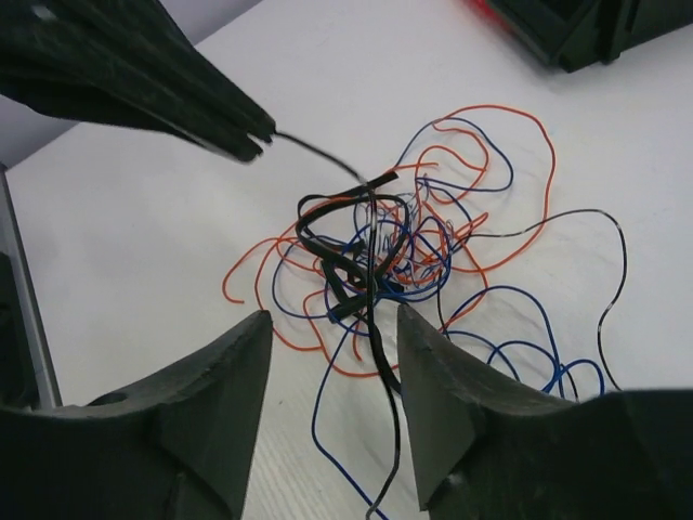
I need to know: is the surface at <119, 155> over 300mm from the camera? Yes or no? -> yes
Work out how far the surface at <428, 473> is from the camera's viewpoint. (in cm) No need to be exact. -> 9cm
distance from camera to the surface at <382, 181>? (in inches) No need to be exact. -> 13in
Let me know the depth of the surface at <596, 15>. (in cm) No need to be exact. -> 31cm
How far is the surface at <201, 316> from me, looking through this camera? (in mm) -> 324mm
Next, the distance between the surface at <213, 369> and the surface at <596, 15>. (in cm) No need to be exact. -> 37cm
